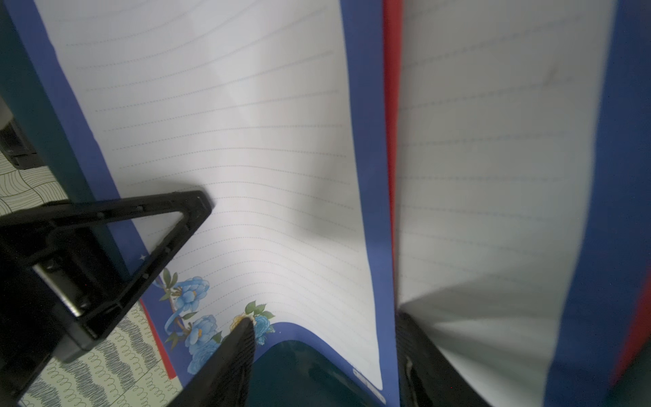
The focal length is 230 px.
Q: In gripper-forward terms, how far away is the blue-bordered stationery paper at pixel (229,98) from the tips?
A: About 4.1 cm.
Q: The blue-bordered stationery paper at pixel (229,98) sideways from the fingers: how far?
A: Left: 4.0 cm.
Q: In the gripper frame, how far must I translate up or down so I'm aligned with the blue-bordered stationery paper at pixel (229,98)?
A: Up: 8.0 cm.
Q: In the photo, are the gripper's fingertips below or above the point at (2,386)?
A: Above.
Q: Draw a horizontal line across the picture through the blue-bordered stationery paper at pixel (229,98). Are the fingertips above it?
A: No.
